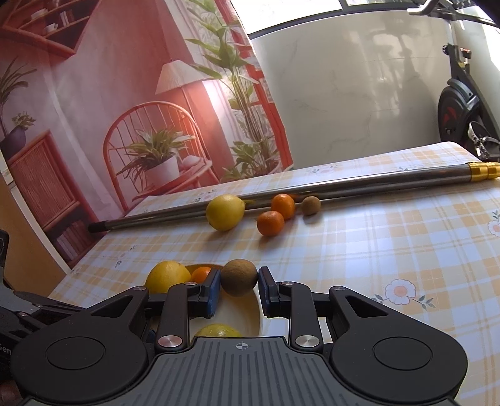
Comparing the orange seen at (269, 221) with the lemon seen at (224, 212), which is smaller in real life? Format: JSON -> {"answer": "orange"}
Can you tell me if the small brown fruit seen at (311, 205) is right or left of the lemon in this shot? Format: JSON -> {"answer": "right"}
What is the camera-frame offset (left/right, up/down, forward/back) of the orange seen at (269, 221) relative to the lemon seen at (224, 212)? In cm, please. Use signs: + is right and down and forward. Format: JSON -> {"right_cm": 6.2, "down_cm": 1.4, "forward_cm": -4.2}
